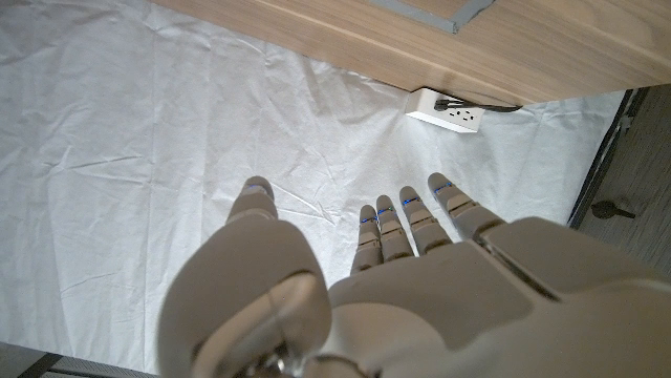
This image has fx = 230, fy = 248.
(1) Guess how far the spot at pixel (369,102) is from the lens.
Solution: 51.3cm
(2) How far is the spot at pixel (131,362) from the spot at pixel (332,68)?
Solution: 85.9cm
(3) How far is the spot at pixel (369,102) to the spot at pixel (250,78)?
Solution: 25.9cm
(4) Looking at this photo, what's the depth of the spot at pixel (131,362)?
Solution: 62.1cm
